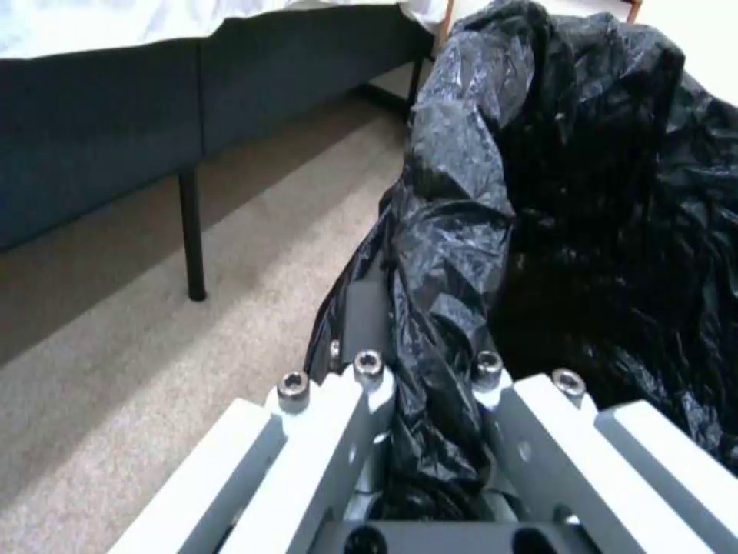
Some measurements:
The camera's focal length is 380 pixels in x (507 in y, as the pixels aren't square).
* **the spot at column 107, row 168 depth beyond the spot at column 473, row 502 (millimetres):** 296
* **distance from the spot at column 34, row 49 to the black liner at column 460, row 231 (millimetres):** 330
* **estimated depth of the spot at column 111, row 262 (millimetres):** 629
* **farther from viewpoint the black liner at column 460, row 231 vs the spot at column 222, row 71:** spot at column 222, row 71
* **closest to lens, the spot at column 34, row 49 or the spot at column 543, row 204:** spot at column 543, row 204
